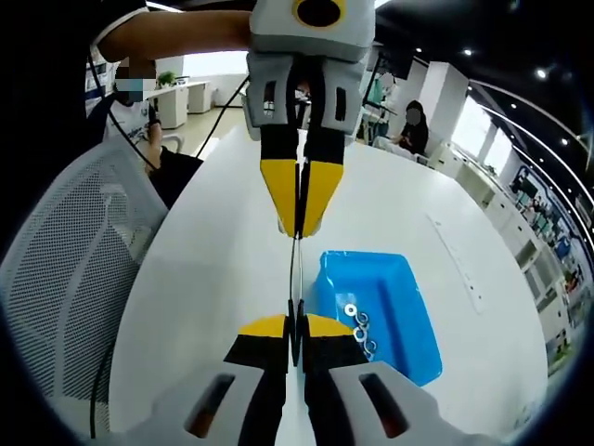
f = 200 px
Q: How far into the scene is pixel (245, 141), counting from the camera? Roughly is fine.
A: 0.53 meters
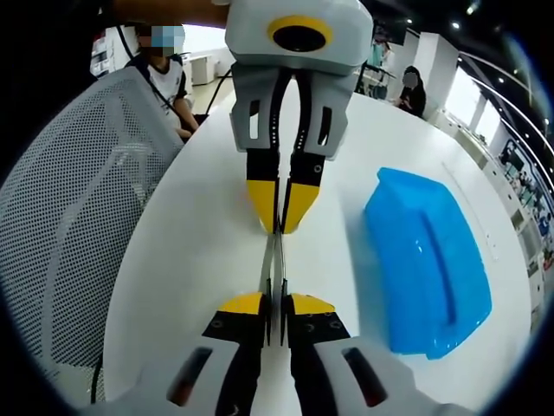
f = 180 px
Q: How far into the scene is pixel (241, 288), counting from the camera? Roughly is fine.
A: 0.12 meters
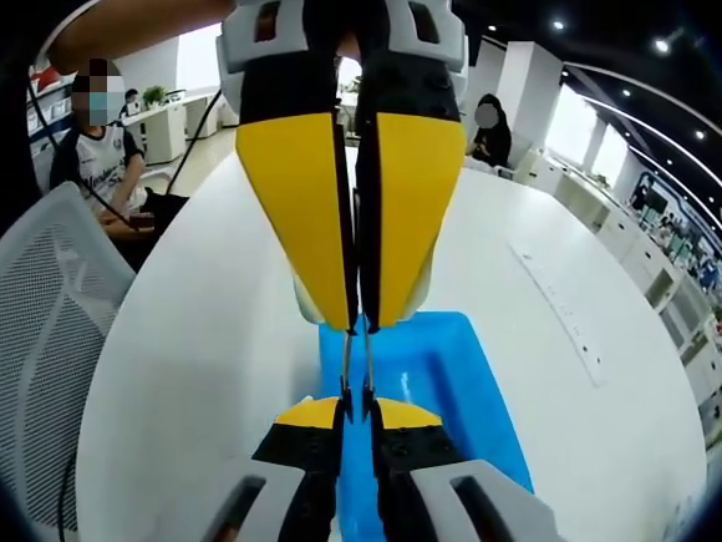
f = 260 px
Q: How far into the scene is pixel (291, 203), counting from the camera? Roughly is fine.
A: 0.05 meters
